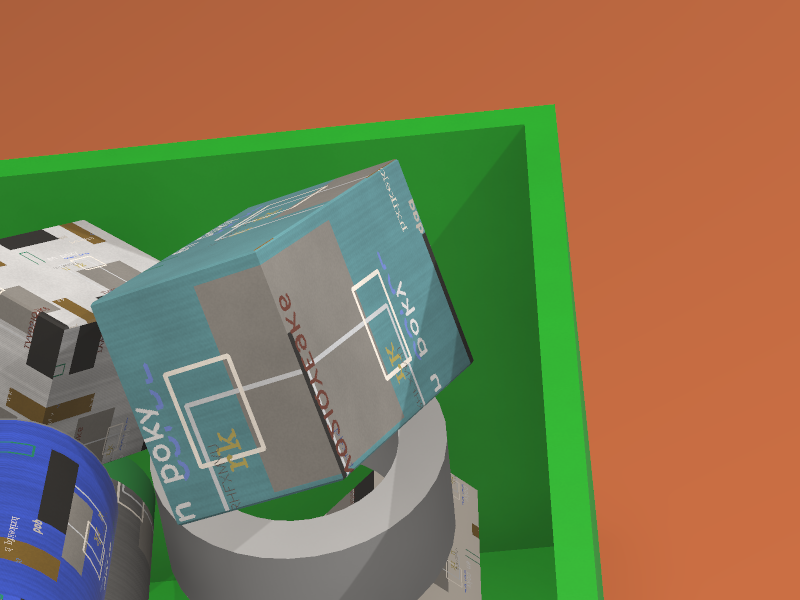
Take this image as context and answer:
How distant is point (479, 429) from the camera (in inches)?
45.32

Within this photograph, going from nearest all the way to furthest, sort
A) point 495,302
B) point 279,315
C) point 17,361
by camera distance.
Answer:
point 279,315
point 17,361
point 495,302

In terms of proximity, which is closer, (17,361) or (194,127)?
(17,361)

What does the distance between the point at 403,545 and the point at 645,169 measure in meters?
0.458

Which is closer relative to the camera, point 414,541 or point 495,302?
point 414,541

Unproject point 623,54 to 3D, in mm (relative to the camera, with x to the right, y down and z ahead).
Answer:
(123, -136, 1515)

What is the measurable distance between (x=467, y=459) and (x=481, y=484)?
0.049 feet

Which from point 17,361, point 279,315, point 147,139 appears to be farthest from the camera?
point 147,139

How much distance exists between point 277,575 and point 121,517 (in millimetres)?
74

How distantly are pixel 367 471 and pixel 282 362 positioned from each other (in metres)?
0.264

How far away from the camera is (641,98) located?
1.477 metres

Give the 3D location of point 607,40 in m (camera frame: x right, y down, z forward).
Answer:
(0.116, -0.145, 1.529)

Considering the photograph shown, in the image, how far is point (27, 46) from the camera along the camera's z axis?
160.1 centimetres

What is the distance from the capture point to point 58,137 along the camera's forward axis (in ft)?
4.972

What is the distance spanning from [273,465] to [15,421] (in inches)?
4.03

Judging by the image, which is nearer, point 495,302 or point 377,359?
point 377,359

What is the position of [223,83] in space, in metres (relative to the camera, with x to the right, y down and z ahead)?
(-0.099, -0.122, 1.541)

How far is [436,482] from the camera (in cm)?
101.5

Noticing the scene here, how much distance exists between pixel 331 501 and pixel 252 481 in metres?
0.253

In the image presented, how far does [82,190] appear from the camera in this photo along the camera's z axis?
1.080 metres

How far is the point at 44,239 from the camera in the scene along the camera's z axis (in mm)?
1051

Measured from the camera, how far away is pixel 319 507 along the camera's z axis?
117.6 centimetres

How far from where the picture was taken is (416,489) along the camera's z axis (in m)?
1.011
